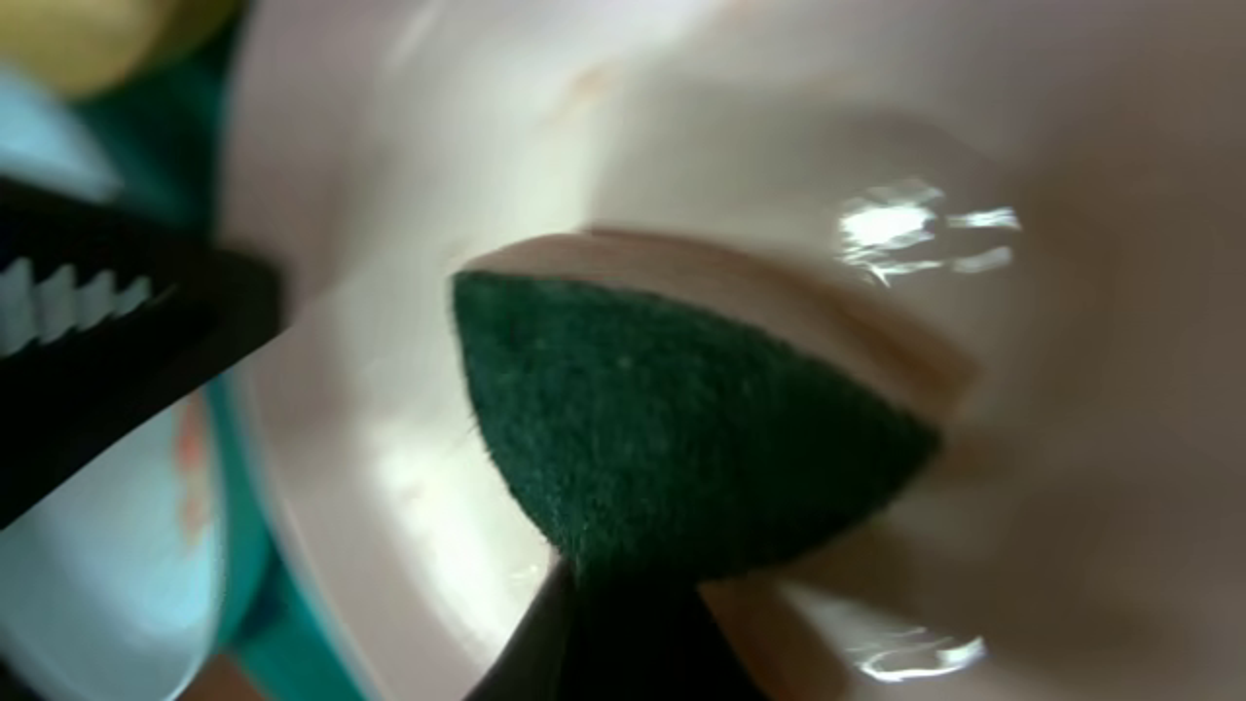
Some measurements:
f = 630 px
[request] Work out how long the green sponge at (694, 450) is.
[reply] 5.5 cm.
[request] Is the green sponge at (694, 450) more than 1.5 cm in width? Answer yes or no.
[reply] Yes.
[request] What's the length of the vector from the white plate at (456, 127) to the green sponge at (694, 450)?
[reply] 6.8 cm.
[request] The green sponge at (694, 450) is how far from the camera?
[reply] 7.3 cm.
